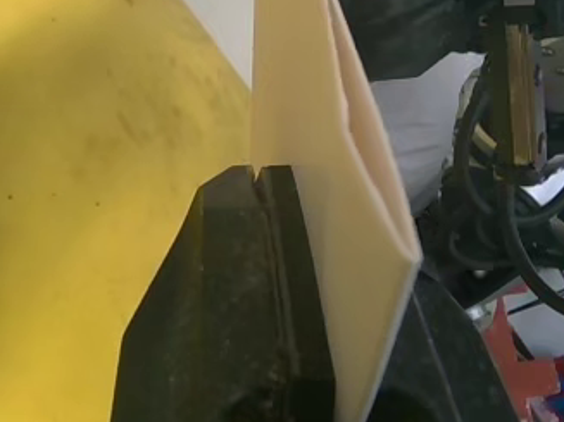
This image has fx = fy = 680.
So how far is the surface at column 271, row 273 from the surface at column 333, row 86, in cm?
1.9cm.
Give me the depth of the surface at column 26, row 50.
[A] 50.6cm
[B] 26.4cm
[B]
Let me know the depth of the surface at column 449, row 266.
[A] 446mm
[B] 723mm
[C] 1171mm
[A]
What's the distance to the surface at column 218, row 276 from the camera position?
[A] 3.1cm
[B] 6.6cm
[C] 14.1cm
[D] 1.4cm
[B]
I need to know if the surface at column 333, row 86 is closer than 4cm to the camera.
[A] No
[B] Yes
[A]
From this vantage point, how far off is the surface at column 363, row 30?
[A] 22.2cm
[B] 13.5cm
[B]
